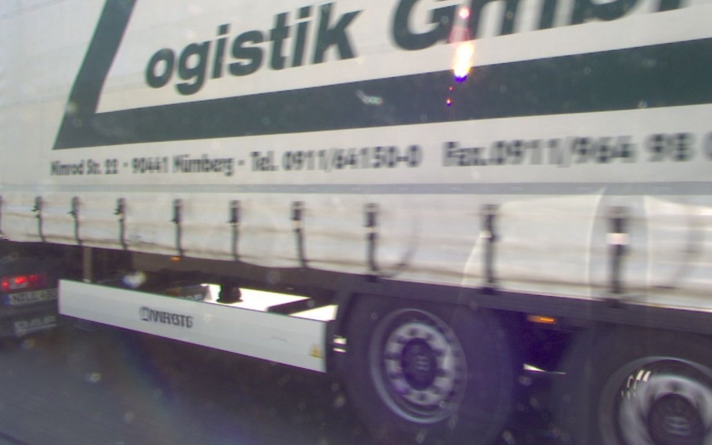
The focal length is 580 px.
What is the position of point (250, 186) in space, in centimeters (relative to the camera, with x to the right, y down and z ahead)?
(-65, -22, 374)

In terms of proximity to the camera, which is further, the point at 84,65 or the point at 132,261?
the point at 132,261

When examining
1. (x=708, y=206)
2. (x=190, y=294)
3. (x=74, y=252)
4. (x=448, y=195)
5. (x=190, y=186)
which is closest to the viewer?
(x=708, y=206)

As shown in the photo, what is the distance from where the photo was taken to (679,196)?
84.2 inches

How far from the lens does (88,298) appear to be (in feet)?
20.0

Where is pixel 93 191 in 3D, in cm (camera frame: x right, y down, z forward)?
(-205, -25, 488)

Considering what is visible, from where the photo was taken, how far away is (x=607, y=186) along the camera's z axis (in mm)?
2355

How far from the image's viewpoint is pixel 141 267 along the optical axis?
218 inches

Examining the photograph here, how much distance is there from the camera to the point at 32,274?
228 inches

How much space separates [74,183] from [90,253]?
186cm

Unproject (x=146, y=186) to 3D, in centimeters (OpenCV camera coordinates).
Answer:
(-153, -27, 448)

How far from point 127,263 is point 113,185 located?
2.99ft

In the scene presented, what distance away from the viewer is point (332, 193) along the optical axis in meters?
3.31

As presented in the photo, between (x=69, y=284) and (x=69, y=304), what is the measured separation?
19cm

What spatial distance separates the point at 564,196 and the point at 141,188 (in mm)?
3239

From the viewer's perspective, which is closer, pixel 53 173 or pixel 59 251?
pixel 53 173

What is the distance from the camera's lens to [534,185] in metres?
2.49

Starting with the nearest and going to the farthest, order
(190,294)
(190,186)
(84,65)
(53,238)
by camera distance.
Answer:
(190,186), (84,65), (53,238), (190,294)

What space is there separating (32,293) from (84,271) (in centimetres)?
49

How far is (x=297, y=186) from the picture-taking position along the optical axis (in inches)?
142

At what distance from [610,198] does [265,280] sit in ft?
8.07

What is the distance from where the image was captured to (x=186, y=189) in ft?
13.7

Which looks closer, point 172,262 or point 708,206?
point 708,206
